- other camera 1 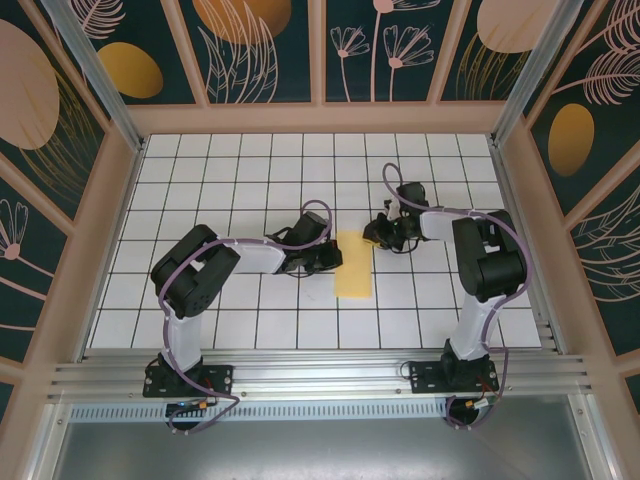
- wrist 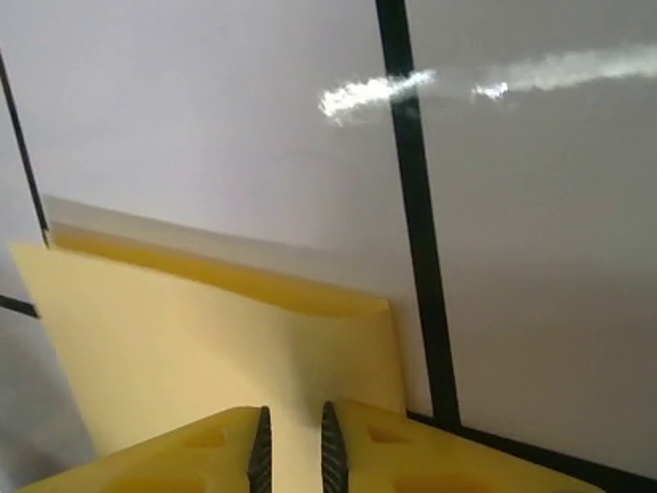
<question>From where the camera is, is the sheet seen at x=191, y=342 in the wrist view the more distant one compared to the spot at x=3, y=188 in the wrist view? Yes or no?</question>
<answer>No</answer>
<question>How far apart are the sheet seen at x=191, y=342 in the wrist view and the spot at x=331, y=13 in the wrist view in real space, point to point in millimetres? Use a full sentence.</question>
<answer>distance from the sheet seen at x=191, y=342 in the wrist view to the spot at x=331, y=13 in the wrist view is roughly 68 mm</answer>
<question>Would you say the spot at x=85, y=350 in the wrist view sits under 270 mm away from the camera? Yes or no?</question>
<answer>Yes</answer>
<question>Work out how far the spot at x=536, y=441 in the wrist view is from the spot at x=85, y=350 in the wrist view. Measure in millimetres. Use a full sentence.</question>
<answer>The segment joining the spot at x=536, y=441 in the wrist view and the spot at x=85, y=350 in the wrist view has a length of 108 mm.</answer>
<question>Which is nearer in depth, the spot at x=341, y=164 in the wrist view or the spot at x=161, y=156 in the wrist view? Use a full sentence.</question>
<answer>In the depth comparison of the spot at x=341, y=164 in the wrist view and the spot at x=161, y=156 in the wrist view, the closer one is the spot at x=341, y=164 in the wrist view.</answer>
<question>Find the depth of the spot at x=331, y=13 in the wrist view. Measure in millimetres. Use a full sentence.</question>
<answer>Measured from the camera, the spot at x=331, y=13 in the wrist view is 75 mm away.</answer>
